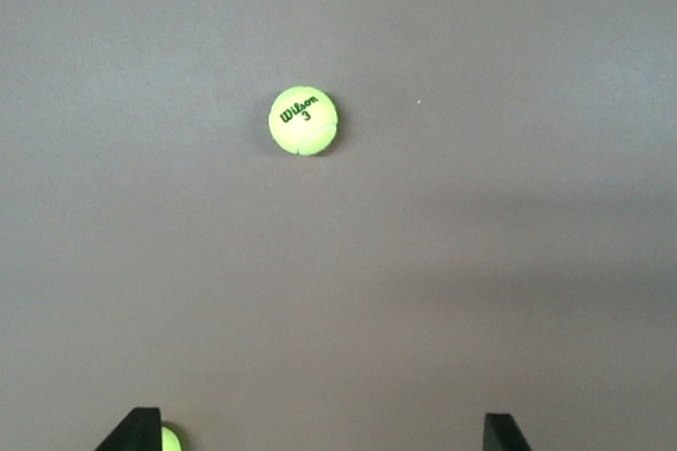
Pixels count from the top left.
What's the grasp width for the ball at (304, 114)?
6.7 cm

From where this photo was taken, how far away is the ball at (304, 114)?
52.7 cm

